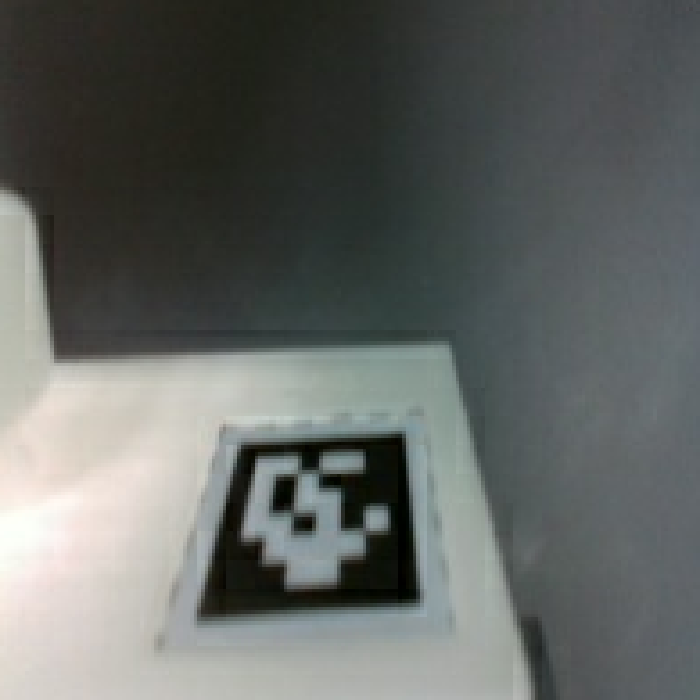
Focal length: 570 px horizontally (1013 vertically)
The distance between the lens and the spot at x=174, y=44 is six inches.
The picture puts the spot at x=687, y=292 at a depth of six inches.
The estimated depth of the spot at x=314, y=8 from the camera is six inches.
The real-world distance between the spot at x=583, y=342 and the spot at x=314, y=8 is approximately four inches.
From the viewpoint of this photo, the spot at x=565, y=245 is six inches away.
